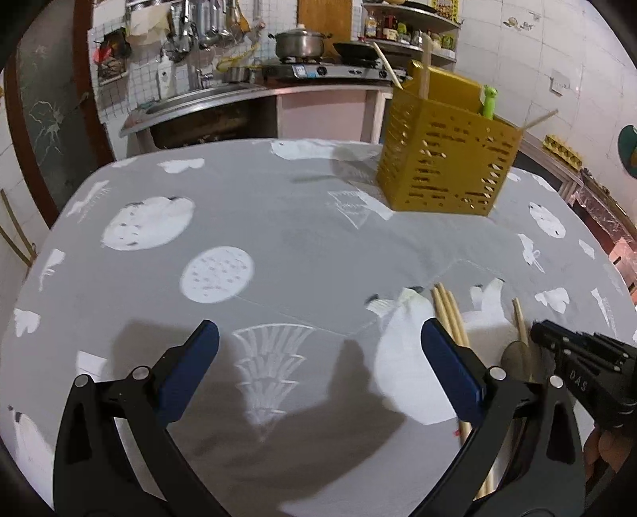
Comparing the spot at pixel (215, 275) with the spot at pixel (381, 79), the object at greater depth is the spot at pixel (381, 79).
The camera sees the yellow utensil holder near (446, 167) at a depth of 22.6 cm.
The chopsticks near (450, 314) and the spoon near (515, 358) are 7.3 cm apart.
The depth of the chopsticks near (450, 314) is 17.2 cm.
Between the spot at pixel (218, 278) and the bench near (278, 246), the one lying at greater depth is the bench near (278, 246).
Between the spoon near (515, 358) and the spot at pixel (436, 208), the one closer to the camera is the spoon near (515, 358).
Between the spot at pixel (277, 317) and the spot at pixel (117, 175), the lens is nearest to the spot at pixel (277, 317).
